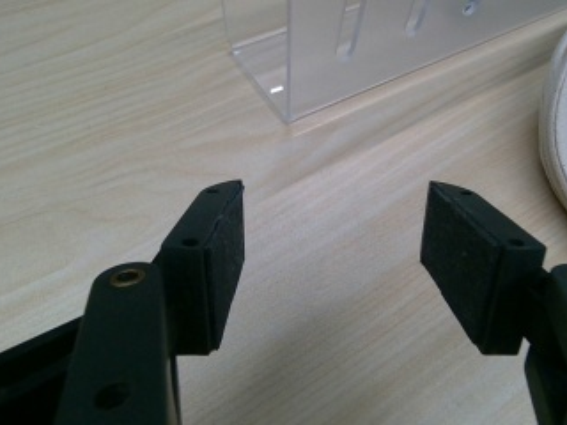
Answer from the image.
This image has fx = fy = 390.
How far back is point (x=124, y=169) relative to point (x=275, y=385), as seen by the camera?

5 cm

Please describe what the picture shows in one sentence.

Two black gripper jaws are positioned above a light wood-grain surface, with a clear slotted object behind them and part of a whitish rounded object at the right edge.

How much extra depth does point (x=116, y=231) have over point (x=472, y=351)?

3 cm

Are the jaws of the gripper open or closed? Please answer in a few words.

The jaws are open.

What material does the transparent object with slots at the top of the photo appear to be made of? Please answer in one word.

Plastic

